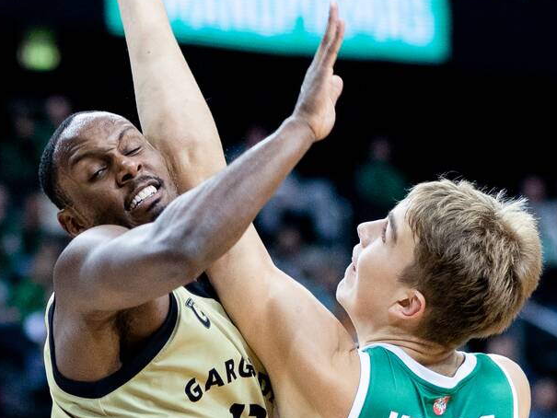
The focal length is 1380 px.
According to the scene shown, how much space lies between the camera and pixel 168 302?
307cm

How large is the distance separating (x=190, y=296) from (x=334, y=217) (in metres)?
10.3

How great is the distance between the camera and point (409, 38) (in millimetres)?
14159

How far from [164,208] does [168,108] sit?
16.0 inches

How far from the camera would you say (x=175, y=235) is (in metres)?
2.64

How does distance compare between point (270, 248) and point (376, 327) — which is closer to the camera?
point (376, 327)

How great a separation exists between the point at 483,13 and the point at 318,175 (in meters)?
2.60

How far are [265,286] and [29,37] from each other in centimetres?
1187

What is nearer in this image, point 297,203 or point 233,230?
point 233,230

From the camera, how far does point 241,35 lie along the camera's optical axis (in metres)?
13.4

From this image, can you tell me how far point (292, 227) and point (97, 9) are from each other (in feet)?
9.31

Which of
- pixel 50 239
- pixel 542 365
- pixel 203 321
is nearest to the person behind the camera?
pixel 203 321

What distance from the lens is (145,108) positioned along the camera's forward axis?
3467 millimetres

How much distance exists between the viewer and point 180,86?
137 inches

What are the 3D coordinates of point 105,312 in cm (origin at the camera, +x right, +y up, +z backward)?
(-36, -22, -287)

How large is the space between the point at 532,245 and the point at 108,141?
101 centimetres

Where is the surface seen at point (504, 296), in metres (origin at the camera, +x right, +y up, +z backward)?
(0.52, -0.20, -3.15)

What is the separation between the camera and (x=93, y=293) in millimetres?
2778

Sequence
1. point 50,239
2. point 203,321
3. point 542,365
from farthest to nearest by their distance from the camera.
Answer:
point 542,365, point 50,239, point 203,321

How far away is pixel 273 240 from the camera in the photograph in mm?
12694

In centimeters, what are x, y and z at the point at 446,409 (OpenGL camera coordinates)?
(39, -46, -320)

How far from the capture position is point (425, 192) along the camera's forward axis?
3.22 meters
